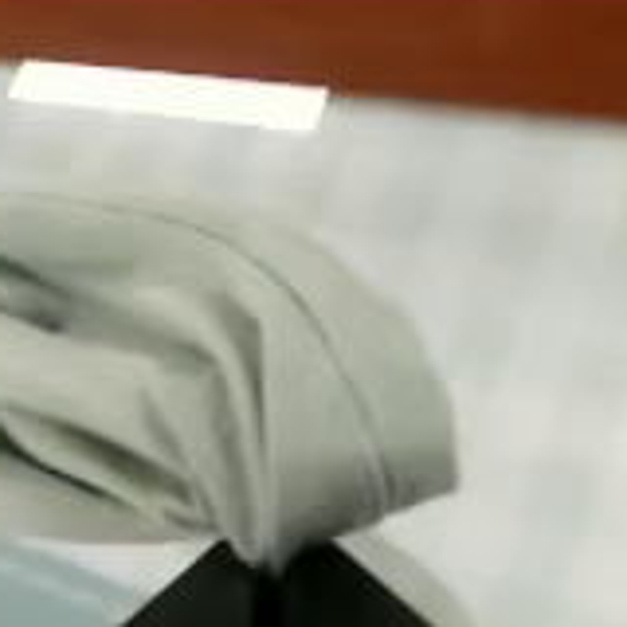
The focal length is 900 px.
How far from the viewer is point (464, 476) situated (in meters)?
0.558

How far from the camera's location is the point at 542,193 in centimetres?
59.8

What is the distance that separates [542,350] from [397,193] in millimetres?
149

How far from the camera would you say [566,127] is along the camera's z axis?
2.020 feet

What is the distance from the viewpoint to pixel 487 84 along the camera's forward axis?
636 millimetres

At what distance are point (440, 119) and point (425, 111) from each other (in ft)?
0.059

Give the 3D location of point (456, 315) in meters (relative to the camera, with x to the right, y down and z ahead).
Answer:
(0.093, 0.002, 0.592)

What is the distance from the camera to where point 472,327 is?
1.925ft

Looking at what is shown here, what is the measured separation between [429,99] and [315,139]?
0.280 ft

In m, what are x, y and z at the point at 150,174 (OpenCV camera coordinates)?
(-0.127, -0.108, 0.700)

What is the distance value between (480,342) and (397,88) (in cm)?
20.6

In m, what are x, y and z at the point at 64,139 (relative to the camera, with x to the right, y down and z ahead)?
(-0.205, -0.144, 0.740)

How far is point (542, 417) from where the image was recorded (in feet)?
1.825

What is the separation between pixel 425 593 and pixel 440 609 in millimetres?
13

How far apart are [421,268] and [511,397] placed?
10.7cm

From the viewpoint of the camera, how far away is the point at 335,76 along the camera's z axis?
68.0cm

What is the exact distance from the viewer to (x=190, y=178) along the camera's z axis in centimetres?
68.6

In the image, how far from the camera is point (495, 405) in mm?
567
